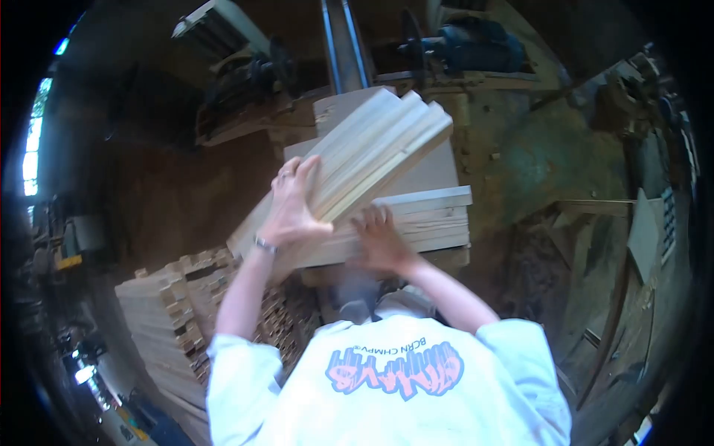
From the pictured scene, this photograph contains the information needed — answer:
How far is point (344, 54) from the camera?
2.240ft

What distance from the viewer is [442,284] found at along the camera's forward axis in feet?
1.29

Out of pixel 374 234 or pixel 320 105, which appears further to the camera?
pixel 320 105

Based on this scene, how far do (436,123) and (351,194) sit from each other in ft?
0.60

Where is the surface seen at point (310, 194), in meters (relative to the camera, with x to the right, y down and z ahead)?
(-0.080, -0.068, 0.388)

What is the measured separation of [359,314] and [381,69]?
99.6 cm

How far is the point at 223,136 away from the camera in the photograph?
102.9 centimetres

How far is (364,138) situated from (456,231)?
0.31 m

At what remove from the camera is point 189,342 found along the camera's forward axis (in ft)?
1.52

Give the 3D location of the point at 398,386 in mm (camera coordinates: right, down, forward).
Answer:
(53, 191, 237)

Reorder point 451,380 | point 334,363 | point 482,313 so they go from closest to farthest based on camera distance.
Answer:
point 451,380
point 334,363
point 482,313

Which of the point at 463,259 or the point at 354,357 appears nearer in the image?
the point at 354,357

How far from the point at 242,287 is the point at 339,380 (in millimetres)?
212

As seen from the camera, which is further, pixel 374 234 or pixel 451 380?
pixel 374 234

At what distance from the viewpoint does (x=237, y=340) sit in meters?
0.32

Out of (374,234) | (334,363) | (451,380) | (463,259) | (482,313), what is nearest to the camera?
(451,380)

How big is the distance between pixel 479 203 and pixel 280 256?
1.25 metres

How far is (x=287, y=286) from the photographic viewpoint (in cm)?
108.3

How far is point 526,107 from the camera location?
1047 millimetres

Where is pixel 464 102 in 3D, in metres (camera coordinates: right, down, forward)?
(0.597, -0.727, 1.015)

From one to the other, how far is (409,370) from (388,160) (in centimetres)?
31.6

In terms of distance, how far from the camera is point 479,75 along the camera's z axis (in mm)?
695

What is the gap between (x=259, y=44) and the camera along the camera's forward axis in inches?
22.61
